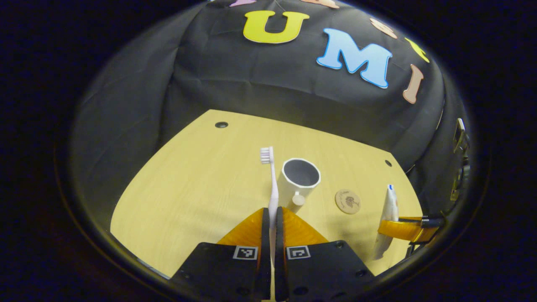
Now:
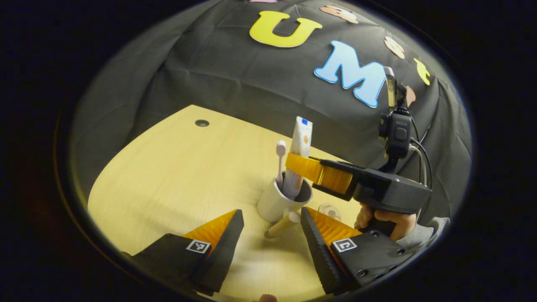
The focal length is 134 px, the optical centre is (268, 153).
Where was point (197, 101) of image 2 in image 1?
[214, 105]
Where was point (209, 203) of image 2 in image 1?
[230, 193]
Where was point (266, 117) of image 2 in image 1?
[281, 111]
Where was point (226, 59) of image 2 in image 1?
[230, 63]
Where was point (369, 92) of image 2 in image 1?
[376, 74]
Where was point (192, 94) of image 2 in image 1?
[208, 100]
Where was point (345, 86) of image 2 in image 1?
[350, 71]
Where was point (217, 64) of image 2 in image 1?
[224, 69]
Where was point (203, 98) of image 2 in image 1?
[218, 102]
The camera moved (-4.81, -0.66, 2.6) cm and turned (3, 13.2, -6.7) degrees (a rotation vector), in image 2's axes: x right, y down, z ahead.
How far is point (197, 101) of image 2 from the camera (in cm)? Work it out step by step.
Match in image 1: (214, 105)
Lens distortion: too large to triangulate
Depth by eye ≈ 60.9 cm
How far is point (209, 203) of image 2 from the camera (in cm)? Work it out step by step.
Match in image 1: (230, 193)
Lens distortion: too large to triangulate
Depth by eye ≈ 22.8 cm
